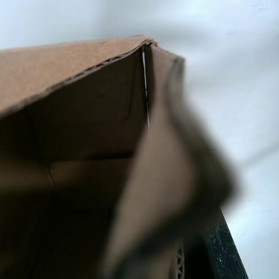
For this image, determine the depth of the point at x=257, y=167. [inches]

Around 8.3in.

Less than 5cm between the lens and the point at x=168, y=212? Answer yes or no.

No.

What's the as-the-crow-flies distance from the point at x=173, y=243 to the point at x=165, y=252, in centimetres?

Around 0.4cm.

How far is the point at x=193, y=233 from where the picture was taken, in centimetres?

Around 7.0cm.

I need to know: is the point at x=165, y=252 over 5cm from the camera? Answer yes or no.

Yes.

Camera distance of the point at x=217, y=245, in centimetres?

Around 6.2cm.

